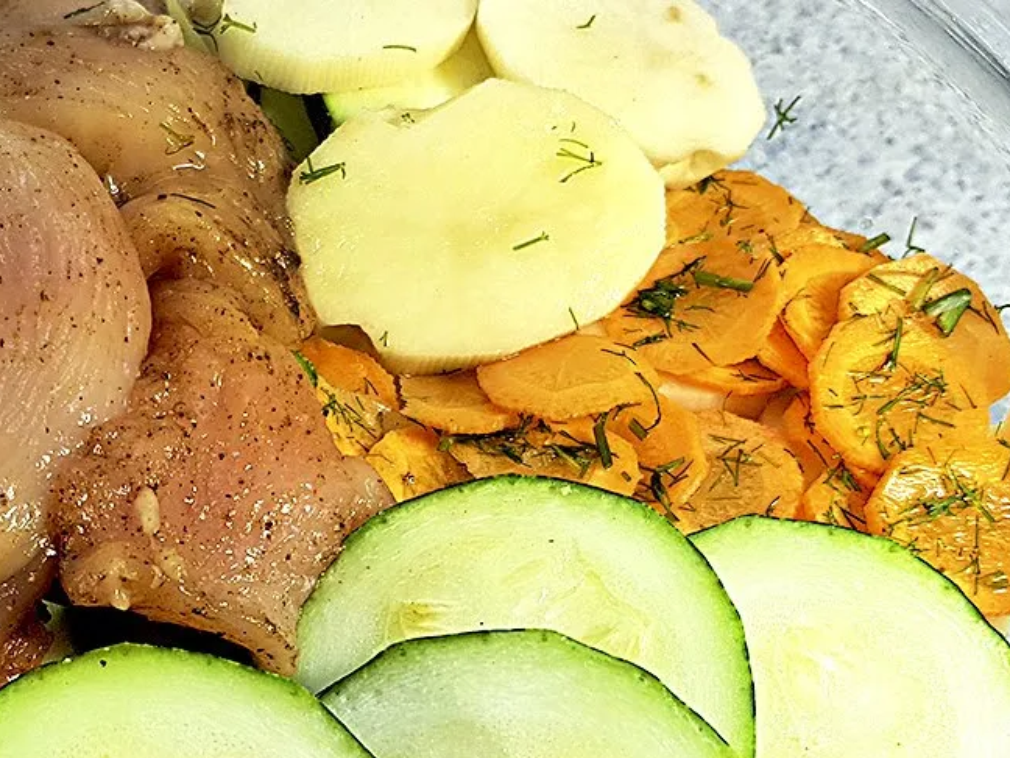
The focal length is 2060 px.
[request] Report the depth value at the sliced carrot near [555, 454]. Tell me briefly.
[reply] From the viewpoint of this photo, the sliced carrot near [555, 454] is 323 mm away.
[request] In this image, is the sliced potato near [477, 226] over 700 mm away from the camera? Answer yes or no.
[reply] No.
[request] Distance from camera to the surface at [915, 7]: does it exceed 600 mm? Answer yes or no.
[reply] No.
